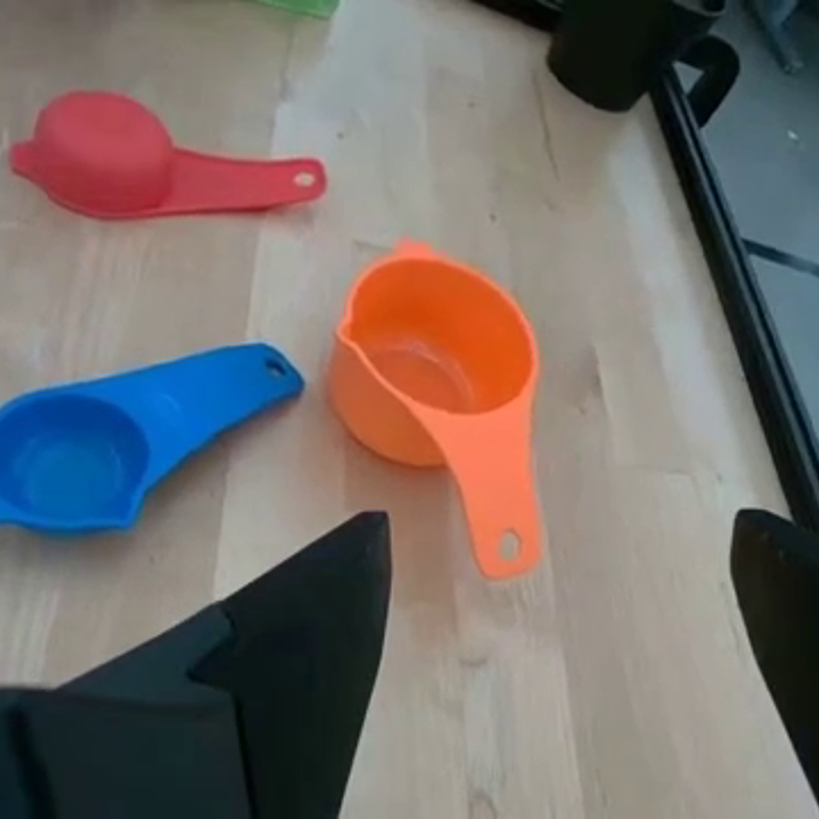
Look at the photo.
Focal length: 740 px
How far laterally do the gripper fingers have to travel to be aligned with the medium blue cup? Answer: Left: 155 mm.
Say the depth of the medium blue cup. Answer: 261 mm.
